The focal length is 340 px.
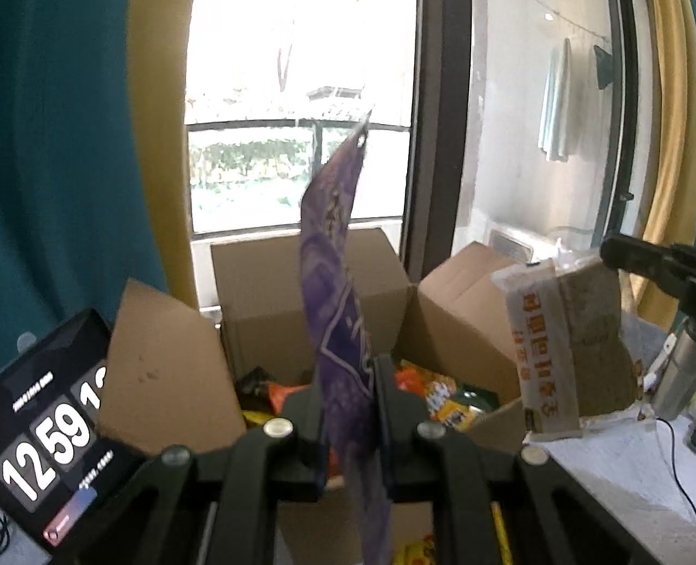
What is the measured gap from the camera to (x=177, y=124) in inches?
10.48

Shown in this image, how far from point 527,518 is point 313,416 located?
0.059 metres

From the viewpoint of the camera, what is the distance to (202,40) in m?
1.300

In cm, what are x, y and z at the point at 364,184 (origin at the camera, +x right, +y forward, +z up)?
(10.8, 213.6, 64.1)

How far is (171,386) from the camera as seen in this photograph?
0.690 feet

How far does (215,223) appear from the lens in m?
1.756

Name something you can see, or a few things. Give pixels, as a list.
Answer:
- white table [622, 470]
- metal flask [683, 372]
- tablet [34, 437]

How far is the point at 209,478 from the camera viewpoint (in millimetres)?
64

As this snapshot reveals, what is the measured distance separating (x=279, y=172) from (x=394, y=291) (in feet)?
5.106

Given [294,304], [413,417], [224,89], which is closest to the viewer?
[413,417]

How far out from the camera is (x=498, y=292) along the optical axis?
39.4 centimetres

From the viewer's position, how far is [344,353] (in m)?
0.089

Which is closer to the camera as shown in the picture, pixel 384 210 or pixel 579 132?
pixel 579 132

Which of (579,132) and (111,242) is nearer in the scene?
(111,242)

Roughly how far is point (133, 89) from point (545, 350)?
376 mm

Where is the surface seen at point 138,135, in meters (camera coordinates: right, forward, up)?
(-0.185, 0.235, 0.130)

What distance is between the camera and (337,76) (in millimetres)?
1801

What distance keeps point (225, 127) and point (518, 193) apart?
1.874m
